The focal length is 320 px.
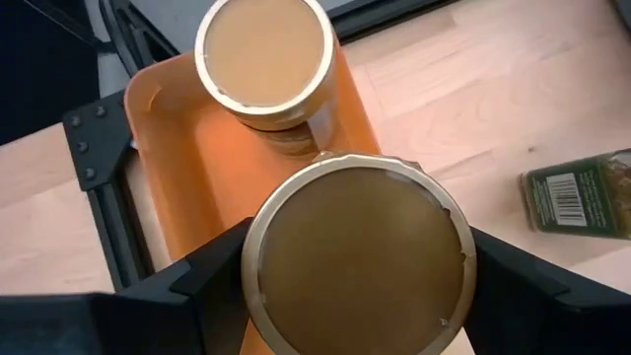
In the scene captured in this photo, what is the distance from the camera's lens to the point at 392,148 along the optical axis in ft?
0.769

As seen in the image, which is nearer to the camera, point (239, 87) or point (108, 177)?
point (239, 87)

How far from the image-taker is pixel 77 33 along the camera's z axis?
108.3cm

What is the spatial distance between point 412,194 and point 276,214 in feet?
0.117

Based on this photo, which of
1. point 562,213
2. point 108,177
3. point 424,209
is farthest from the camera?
point 108,177

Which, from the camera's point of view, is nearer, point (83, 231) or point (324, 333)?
point (324, 333)

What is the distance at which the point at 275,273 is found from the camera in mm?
83

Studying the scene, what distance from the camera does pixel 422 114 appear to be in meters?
0.235

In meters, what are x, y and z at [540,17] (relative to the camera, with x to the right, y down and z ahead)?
(0.165, -0.121, 0.234)

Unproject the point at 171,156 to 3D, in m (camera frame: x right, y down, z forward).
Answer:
(-0.096, -0.016, 0.208)

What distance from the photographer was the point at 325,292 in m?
0.083

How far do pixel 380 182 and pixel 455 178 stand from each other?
0.551ft

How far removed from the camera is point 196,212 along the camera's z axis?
0.706 feet

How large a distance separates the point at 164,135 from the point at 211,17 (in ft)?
0.337

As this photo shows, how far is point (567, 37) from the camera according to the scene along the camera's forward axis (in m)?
0.231

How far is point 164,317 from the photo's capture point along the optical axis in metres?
0.050

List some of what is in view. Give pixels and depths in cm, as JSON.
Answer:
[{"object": "tan jar", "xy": [357, 257], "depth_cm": 8.4}]

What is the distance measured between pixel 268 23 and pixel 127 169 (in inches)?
7.06
